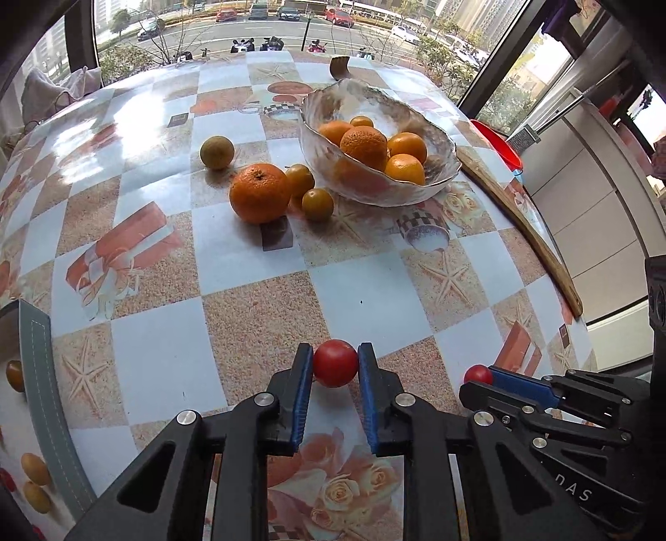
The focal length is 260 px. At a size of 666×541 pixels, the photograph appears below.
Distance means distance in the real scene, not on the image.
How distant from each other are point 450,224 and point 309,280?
135mm

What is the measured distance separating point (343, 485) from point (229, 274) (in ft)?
0.457

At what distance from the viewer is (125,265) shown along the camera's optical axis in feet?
0.412

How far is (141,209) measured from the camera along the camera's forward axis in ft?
0.464

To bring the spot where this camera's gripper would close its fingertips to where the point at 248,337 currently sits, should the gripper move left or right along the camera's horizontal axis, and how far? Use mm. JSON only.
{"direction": "left", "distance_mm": 47}

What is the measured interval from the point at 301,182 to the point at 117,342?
0.512ft

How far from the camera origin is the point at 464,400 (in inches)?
5.12

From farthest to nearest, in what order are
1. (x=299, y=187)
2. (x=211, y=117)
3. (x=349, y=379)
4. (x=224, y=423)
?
1. (x=211, y=117)
2. (x=299, y=187)
3. (x=349, y=379)
4. (x=224, y=423)

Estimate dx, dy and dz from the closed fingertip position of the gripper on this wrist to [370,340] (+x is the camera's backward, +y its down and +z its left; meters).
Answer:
(-0.018, -0.002, -0.021)

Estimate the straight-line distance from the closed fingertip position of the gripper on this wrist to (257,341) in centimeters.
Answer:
4.2

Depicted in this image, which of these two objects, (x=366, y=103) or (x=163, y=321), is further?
(x=366, y=103)

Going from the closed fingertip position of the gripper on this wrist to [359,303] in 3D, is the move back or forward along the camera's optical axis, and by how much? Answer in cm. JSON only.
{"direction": "forward", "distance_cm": 2.5}

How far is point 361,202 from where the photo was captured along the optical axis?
0.171m

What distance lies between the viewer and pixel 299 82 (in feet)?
0.807

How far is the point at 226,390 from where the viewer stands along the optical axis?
11.9 centimetres

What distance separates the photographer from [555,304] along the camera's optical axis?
0.688 ft

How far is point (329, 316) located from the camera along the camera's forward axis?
0.148 meters

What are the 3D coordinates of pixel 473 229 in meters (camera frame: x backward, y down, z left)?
(-0.209, -0.050, -0.127)

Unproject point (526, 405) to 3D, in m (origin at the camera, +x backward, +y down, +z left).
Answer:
(-0.094, 0.062, -0.098)

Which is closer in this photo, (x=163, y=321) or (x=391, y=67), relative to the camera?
(x=163, y=321)

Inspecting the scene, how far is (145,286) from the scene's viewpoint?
126 mm

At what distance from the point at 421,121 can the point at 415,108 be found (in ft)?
0.439

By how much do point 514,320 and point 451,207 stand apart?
118mm

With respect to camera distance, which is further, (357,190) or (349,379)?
(357,190)

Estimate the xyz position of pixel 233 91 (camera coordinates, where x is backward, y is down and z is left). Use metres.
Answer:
(-0.213, -0.218, 0.115)

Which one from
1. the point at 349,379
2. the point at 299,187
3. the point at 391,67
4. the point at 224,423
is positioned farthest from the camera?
the point at 391,67

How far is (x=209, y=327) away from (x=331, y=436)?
8.9cm
